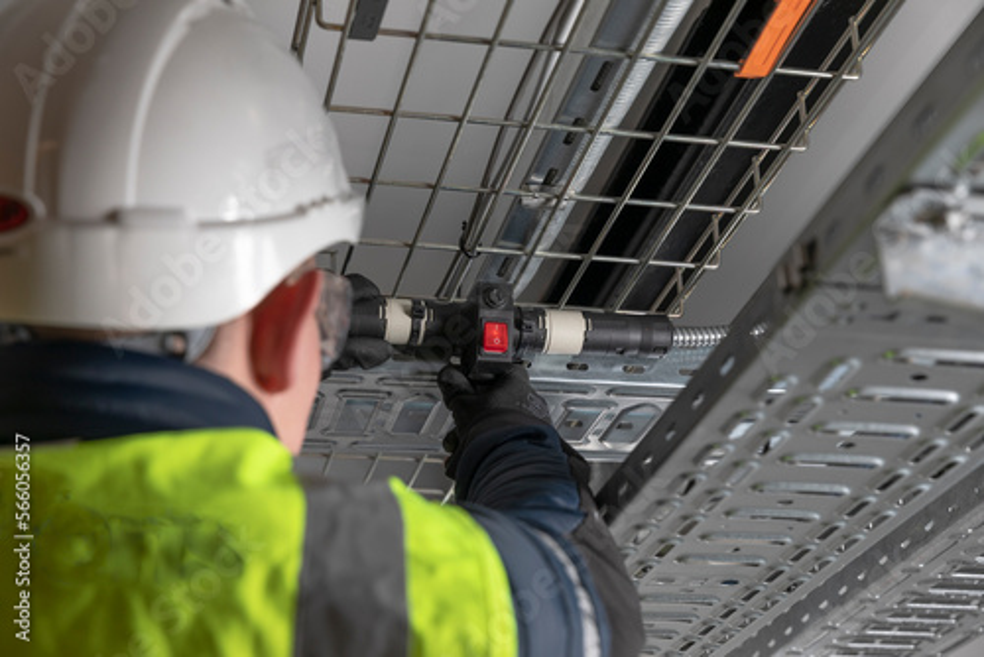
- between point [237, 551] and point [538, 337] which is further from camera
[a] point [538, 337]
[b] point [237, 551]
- a
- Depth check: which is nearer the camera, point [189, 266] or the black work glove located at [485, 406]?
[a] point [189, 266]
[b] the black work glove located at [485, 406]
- a
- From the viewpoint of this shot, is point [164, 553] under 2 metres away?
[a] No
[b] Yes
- b
